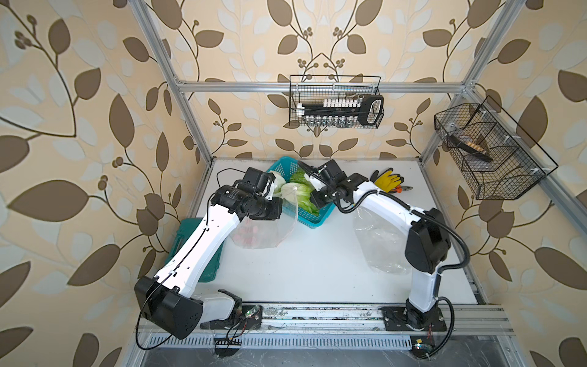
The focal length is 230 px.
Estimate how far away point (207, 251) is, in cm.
44.8
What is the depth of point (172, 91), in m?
0.94
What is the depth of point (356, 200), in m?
0.62
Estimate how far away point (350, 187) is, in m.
0.63
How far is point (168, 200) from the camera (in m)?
0.93
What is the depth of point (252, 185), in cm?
57.0
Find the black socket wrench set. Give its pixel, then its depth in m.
(366, 110), 0.855 m
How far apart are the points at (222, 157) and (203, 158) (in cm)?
10.0
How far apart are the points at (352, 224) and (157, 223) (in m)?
0.78
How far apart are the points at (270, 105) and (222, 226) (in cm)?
70.3
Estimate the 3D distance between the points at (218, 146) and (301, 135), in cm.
45.5
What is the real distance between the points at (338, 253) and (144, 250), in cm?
70.7
